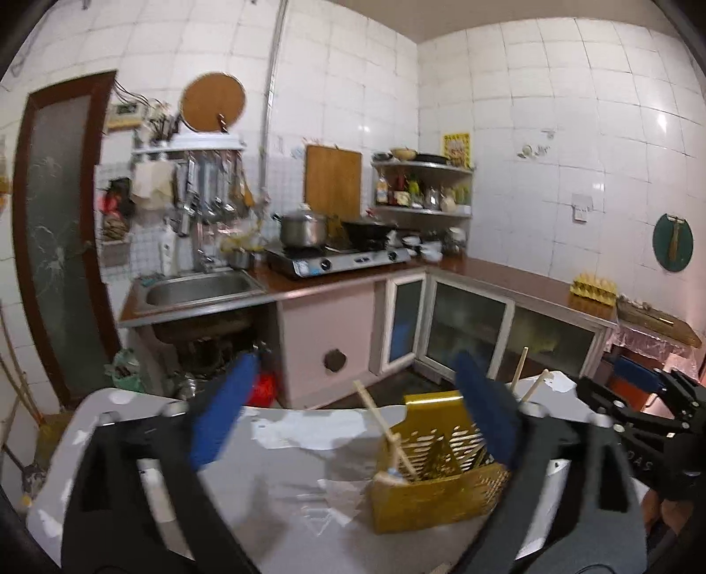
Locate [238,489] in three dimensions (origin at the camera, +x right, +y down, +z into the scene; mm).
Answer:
(-150, 274, 258)

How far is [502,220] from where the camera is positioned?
1.656 meters

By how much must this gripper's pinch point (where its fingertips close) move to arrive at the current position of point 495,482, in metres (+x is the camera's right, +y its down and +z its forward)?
(0.149, 0.175, 0.067)

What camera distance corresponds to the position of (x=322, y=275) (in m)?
1.203

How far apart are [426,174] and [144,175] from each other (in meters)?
1.777

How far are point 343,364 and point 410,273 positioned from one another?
0.604 metres

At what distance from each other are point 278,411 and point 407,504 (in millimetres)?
291

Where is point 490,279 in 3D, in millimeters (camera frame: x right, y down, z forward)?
(745, -12, 1344)

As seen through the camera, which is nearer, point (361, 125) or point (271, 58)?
point (271, 58)

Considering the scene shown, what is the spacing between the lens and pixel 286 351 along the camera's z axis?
3.605 feet

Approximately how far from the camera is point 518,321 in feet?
3.833

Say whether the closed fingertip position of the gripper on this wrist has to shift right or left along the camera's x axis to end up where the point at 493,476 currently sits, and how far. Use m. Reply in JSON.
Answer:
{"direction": "right", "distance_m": 0.142}

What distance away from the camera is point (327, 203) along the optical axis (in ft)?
5.480

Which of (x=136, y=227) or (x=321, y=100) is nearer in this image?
(x=136, y=227)

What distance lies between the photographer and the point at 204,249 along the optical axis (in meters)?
1.238

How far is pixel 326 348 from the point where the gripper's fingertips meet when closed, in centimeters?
120.5

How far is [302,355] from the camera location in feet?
3.947

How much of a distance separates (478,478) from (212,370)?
131.0 cm

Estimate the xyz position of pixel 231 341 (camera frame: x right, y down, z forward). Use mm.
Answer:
(-656, 325, 1353)

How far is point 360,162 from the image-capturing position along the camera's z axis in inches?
68.80

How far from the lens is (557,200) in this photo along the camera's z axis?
1316mm

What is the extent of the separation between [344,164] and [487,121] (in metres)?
1.116

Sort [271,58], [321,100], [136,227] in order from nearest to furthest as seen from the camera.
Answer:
1. [136,227]
2. [271,58]
3. [321,100]

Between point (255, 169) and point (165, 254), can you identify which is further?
point (255, 169)

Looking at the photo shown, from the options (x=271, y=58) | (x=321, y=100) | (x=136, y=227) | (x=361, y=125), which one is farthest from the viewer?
(x=361, y=125)

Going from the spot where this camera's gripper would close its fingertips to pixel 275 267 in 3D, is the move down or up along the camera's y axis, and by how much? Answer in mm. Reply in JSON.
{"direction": "up", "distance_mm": 103}

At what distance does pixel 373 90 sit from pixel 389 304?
61.77 inches
